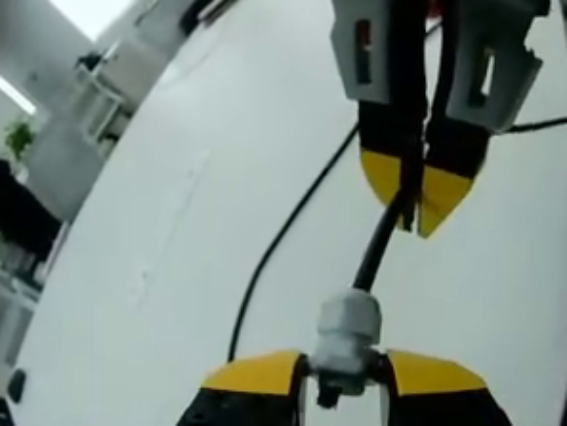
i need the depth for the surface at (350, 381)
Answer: 107 mm
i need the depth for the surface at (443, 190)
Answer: 148 mm
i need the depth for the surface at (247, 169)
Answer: 584 mm
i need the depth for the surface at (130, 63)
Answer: 3027 mm
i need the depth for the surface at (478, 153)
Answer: 132 mm
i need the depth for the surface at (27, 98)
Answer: 4478 mm
